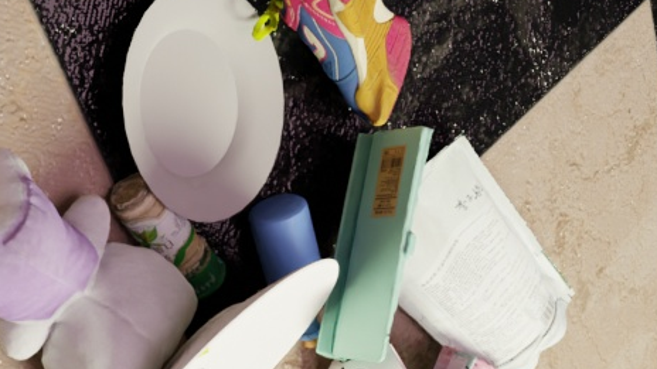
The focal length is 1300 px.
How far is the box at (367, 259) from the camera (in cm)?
104.6
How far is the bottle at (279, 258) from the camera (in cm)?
105.7
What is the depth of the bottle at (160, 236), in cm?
96.1
